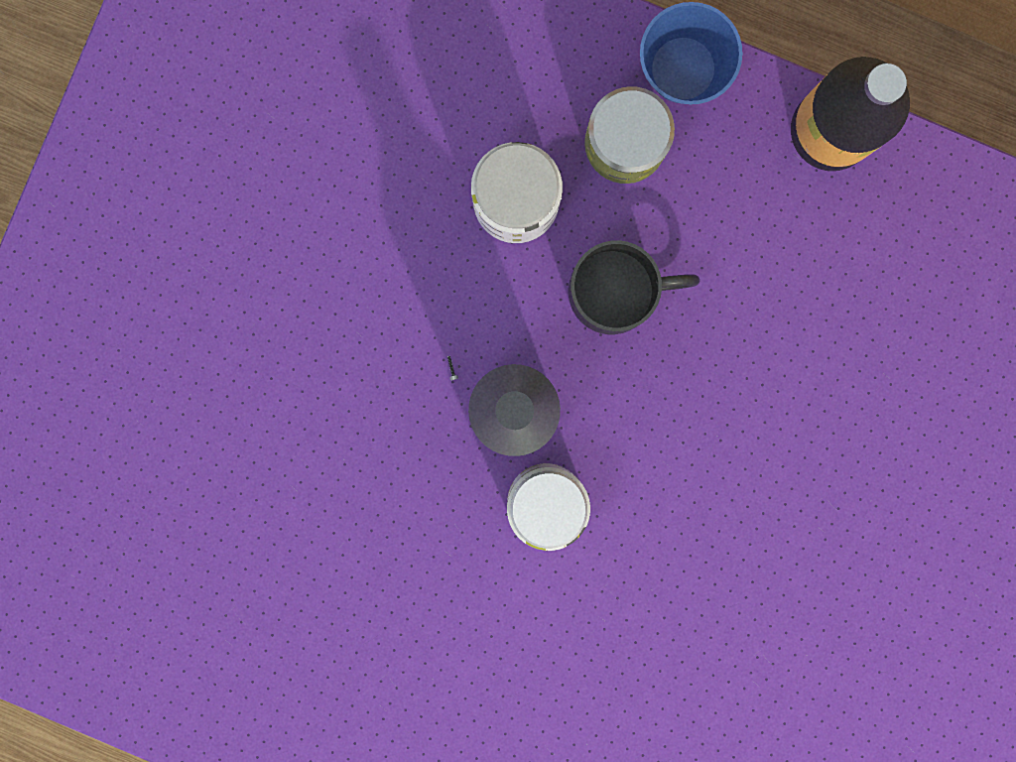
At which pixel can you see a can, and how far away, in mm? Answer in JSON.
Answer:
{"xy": [629, 135], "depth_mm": 1964}

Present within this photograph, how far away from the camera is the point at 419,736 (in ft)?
6.79

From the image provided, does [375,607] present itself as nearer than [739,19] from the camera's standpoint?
Yes

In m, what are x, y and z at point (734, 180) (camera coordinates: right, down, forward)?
(0.206, -0.183, 2.074)

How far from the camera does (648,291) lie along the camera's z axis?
2069mm

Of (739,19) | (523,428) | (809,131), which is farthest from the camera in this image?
(739,19)

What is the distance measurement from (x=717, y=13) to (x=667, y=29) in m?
0.07

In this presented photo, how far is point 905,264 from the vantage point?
81.62 inches

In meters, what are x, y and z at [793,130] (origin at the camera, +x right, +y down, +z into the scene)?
(0.257, -0.226, 2.056)

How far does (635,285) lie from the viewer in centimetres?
206.9

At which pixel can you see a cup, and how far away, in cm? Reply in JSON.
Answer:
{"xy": [691, 53], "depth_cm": 207.1}

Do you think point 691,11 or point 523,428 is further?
point 691,11

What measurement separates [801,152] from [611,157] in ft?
0.65

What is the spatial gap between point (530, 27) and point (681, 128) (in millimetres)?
165

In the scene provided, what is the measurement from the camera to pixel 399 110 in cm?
207.5

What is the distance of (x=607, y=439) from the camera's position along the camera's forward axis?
2072 mm

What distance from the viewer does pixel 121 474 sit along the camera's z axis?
207.2 cm

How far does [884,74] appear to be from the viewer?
69.82 inches

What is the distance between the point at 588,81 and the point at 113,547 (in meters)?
0.60
